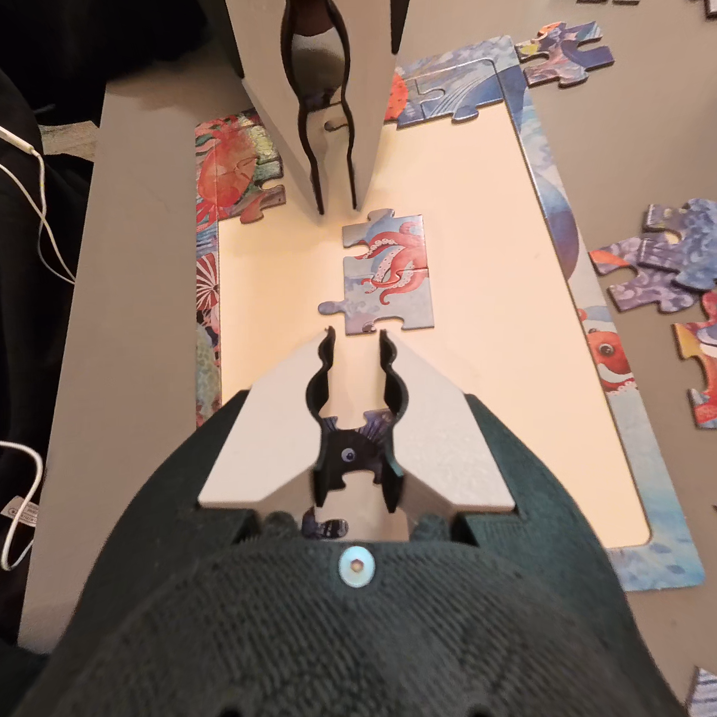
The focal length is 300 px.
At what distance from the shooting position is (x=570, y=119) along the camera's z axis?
0.17 metres

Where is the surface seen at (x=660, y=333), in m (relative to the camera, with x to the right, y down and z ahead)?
(0.140, -0.011, 0.139)

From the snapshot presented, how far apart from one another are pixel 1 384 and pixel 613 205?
1.199 ft

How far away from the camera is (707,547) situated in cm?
11.8

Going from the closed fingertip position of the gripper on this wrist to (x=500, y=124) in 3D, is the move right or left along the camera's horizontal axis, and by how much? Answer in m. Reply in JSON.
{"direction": "right", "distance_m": 0.084}

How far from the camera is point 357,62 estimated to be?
13.1cm

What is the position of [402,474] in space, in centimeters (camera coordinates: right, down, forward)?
(1.0, 2.7, 7.0)

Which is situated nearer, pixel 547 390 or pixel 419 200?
pixel 547 390

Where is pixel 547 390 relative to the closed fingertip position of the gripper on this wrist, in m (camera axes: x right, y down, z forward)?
(0.089, 0.029, -0.012)

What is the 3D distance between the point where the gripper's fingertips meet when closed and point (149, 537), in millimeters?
114

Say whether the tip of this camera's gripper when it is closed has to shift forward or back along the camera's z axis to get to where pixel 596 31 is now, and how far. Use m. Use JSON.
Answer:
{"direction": "forward", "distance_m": 0.026}

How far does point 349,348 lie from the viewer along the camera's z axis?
16.1 cm

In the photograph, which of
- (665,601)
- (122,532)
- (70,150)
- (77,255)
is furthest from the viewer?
(70,150)

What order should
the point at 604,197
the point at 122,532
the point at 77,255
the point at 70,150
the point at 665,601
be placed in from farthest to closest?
the point at 70,150
the point at 77,255
the point at 604,197
the point at 665,601
the point at 122,532

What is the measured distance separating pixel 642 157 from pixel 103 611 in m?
0.27

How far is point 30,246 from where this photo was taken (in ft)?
0.64

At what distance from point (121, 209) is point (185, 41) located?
0.14 m

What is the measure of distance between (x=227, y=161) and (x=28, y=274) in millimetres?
147

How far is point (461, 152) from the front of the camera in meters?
0.18

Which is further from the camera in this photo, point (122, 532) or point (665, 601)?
point (665, 601)

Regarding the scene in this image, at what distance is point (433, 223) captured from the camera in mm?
170

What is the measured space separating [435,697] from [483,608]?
0.01 metres

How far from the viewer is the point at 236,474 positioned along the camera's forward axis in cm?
6.9

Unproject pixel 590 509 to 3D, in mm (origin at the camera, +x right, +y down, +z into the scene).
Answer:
(99, 64, 128)

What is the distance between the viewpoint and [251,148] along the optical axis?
205mm

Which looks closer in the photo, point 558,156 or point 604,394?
point 604,394

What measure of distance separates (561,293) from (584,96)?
123mm
